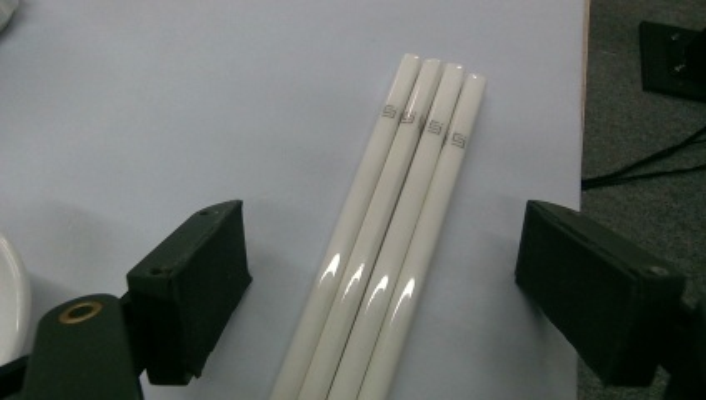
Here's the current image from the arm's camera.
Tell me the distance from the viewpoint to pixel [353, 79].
approximately 0.139 m
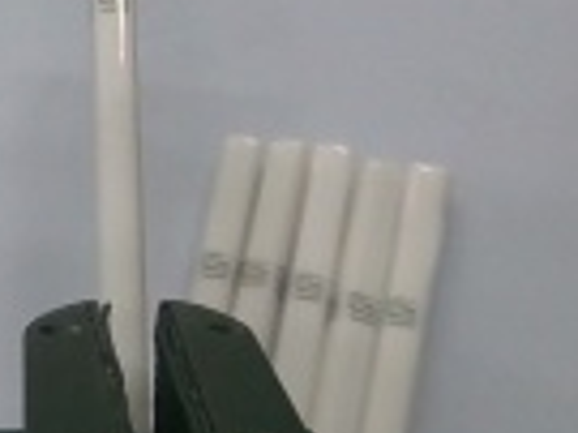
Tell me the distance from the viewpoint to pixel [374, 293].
approximately 0.161 m
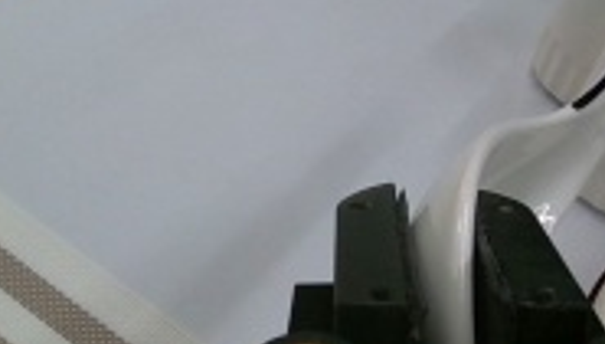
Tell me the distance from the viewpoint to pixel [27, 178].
approximately 0.271 m
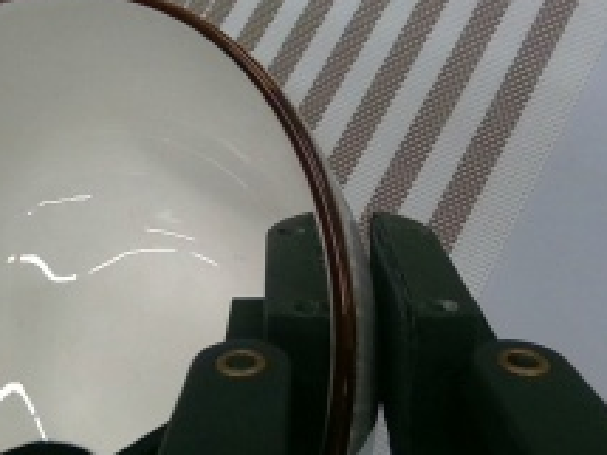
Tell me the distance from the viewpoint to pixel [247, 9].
approximately 0.269 m
